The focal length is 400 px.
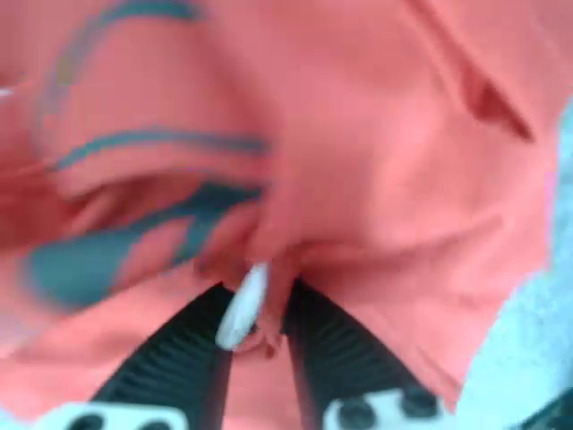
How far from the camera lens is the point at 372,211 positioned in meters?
0.125

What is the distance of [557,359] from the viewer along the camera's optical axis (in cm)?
19.6

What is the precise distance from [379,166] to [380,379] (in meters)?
0.060

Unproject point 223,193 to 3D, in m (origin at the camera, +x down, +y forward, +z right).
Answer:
(-0.007, 0.121, -0.019)

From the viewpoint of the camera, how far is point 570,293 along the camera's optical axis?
16.9 centimetres

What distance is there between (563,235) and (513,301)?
0.036 meters

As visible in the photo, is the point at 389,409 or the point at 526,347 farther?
the point at 526,347

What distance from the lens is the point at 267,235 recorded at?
127 mm

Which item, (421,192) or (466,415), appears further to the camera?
(466,415)

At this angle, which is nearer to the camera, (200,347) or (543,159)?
(200,347)

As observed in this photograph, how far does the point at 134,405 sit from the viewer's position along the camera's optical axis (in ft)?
0.261

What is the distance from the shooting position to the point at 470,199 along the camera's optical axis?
12.5cm

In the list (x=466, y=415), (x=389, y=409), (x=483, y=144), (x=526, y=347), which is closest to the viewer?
(x=389, y=409)

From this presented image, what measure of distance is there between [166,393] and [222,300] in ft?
0.116

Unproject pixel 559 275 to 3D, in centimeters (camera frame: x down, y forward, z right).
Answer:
(2.4, 16.3, 11.0)

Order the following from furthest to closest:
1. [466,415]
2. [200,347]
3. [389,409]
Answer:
1. [466,415]
2. [200,347]
3. [389,409]

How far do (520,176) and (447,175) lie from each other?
22 millimetres

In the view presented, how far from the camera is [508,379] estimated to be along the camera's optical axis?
0.662 feet

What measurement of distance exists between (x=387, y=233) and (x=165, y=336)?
73 millimetres

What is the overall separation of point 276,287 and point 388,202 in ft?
0.143

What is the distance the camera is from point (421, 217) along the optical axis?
127 millimetres

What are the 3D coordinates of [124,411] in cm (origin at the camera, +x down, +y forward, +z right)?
(3.6, 7.5, -3.0)

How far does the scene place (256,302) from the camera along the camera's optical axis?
0.393ft
